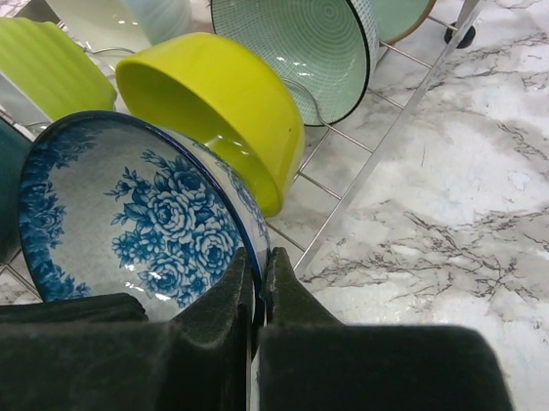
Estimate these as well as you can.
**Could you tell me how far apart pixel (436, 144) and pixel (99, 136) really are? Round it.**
24 cm

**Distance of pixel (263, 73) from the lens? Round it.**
18 cm

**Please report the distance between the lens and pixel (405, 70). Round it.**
32 cm

